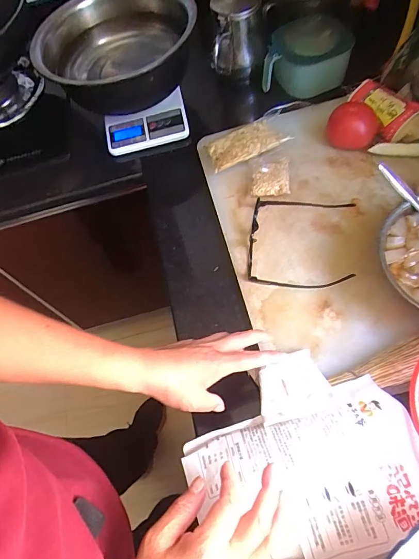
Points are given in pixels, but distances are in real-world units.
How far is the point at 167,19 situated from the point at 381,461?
754 mm

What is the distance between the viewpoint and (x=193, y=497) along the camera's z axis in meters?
0.317

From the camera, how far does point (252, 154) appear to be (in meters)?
0.622

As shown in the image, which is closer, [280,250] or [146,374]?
[146,374]

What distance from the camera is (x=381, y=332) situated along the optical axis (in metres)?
0.486

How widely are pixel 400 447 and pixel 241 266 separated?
0.295 metres

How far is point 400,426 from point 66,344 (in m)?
0.332

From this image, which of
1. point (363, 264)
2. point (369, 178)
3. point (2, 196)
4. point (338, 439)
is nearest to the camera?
point (338, 439)

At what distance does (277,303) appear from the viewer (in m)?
0.529

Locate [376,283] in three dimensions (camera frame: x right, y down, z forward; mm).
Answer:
(223, 5, 512)

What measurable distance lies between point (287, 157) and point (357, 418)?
419mm

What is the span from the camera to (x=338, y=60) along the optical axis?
0.660 metres

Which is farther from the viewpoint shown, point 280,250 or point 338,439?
point 280,250

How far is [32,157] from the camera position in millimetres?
754

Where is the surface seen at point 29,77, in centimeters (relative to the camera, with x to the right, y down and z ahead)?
(-41.3, -46.4, 88.2)

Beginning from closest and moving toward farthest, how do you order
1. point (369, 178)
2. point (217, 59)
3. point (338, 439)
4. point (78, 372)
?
point (78, 372), point (338, 439), point (369, 178), point (217, 59)

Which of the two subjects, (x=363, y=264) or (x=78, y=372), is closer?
(x=78, y=372)

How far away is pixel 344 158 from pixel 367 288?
8.98 inches

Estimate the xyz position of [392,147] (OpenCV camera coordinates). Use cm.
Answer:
(28.7, -20.7, 60.2)

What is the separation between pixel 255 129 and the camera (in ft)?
2.044

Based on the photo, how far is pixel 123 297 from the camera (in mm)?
1399

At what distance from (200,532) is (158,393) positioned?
127 millimetres

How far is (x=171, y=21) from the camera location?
2.259ft
